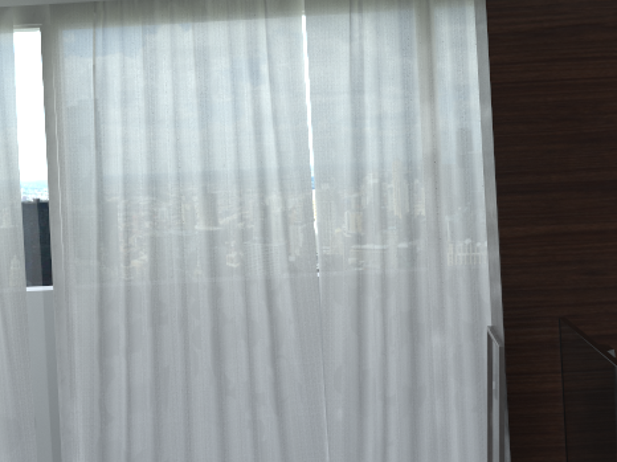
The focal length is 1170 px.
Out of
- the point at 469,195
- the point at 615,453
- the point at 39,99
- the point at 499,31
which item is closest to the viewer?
the point at 615,453

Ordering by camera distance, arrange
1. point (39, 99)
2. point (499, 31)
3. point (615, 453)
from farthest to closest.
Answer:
point (39, 99)
point (499, 31)
point (615, 453)

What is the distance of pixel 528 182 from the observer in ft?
11.0

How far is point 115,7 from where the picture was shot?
516 cm

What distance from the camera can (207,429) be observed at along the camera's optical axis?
205 inches

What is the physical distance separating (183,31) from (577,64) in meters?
2.29

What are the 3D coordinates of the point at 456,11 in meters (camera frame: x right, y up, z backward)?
(0.64, 0.95, -4.97)

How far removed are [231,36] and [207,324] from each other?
1263 millimetres

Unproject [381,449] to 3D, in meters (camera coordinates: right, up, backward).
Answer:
(0.32, -0.94, -5.09)

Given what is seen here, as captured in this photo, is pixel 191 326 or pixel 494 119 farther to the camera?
pixel 191 326

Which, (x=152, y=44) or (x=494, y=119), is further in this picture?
(x=152, y=44)

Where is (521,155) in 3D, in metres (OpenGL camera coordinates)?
(0.61, 0.22, -3.34)

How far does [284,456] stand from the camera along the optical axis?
510cm

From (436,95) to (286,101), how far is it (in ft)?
2.14

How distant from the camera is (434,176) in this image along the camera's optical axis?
16.5 feet

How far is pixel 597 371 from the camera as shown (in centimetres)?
262

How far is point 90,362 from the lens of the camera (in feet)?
17.1

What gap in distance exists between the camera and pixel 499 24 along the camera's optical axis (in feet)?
10.9

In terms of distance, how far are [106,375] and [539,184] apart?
2485mm

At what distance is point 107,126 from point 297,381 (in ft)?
4.53

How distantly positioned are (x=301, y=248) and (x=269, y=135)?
0.51 metres

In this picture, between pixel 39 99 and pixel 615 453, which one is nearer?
pixel 615 453

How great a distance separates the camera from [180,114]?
201 inches
